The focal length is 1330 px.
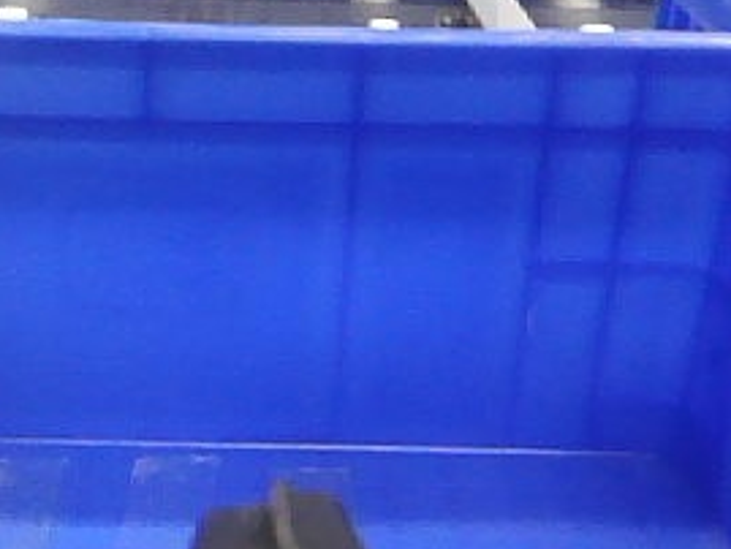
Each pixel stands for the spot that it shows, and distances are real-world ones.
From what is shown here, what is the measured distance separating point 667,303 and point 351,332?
10.5cm

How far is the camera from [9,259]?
42.9 cm

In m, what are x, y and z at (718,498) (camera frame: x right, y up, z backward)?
(0.114, -0.073, -0.446)

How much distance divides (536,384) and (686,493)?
6.1 centimetres

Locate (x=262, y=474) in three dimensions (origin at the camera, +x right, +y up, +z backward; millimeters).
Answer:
(-35, -68, -453)

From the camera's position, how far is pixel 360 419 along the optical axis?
1.525 feet

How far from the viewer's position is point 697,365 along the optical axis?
455mm

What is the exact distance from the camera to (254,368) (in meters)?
0.453

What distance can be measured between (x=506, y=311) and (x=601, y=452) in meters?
0.066

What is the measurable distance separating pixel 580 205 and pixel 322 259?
8.5 cm

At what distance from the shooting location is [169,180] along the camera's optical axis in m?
0.421

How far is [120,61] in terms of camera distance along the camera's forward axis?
1.324ft

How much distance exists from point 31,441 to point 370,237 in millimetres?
140

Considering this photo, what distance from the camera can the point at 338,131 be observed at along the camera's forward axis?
0.418 metres

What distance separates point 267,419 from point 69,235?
9.6 cm

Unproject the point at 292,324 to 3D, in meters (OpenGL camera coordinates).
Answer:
(-0.025, -0.017, -0.447)

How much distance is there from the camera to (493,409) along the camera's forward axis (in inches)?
18.33

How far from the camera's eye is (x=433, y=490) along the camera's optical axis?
1.486 feet
